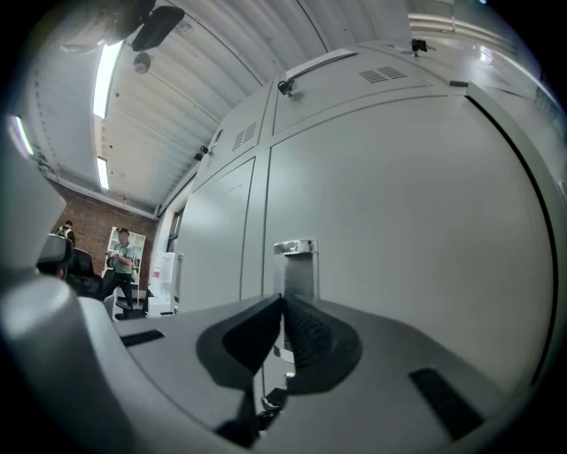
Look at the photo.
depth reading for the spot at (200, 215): 9.9 inches
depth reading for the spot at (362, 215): 3.6 inches
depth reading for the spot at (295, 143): 6.1 inches
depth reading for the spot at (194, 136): 58.5 inches
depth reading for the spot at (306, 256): 4.5 inches
